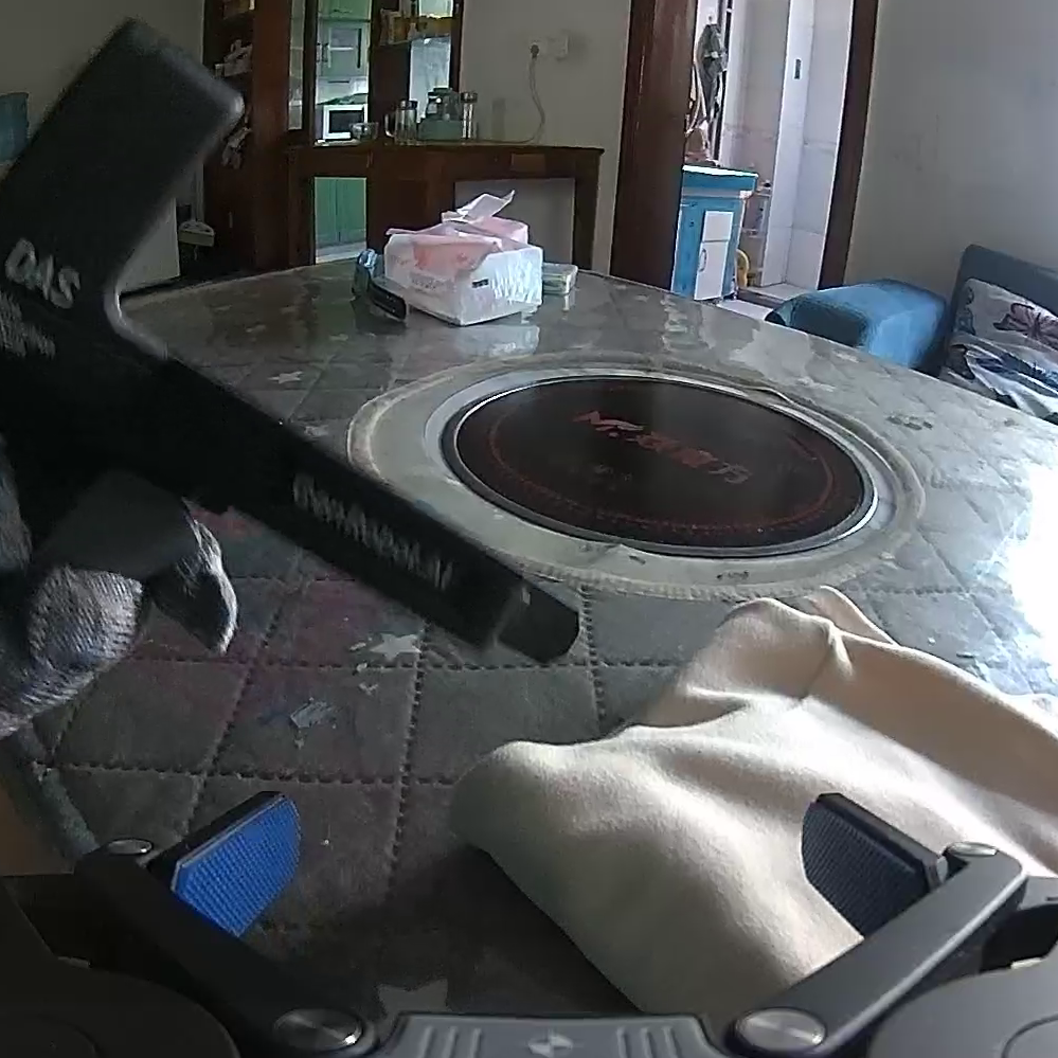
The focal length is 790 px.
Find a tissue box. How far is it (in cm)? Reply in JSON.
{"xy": [470, 270], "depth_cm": 59.0}
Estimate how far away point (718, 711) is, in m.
0.213
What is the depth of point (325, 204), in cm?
342.4
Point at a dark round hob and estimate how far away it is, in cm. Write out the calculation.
Position in the image: (669, 466)
Endpoints: (450, 421), (868, 506)
Size in pixels = sqrt((868 - 450)^2 + (506 - 421)^2) = 427 px
Real size: about 23.8 cm
Distance = focal length * real size / size in pixels = 790 * 23.8 / 427 = 44.0 cm
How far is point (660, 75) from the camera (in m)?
2.211
